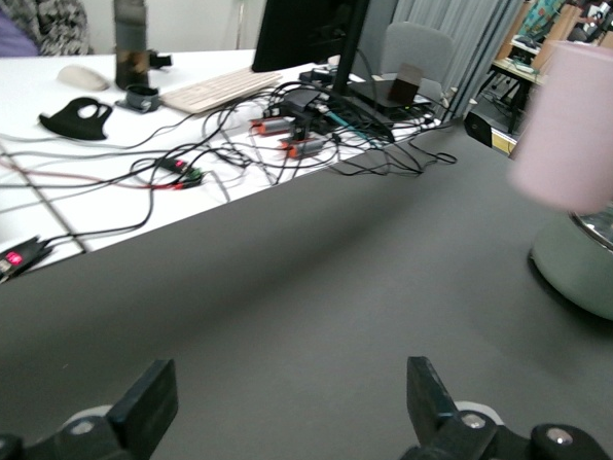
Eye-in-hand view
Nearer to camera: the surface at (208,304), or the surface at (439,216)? surface at (208,304)
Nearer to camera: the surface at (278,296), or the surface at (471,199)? surface at (278,296)
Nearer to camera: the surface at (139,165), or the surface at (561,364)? surface at (561,364)
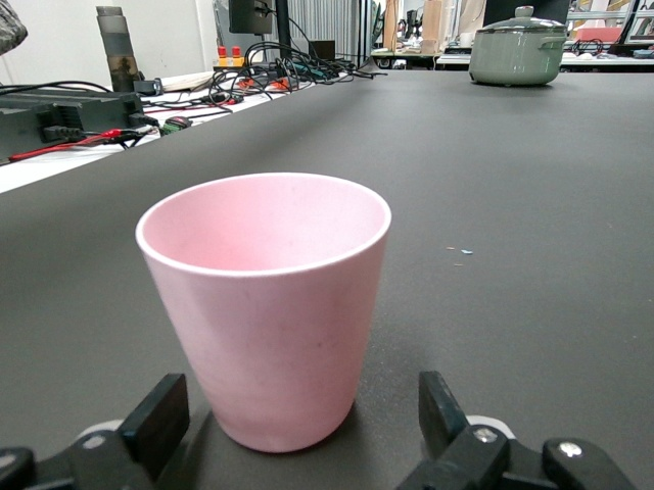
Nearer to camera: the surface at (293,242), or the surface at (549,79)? surface at (293,242)
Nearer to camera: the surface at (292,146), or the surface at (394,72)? surface at (292,146)
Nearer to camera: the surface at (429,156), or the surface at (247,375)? surface at (247,375)
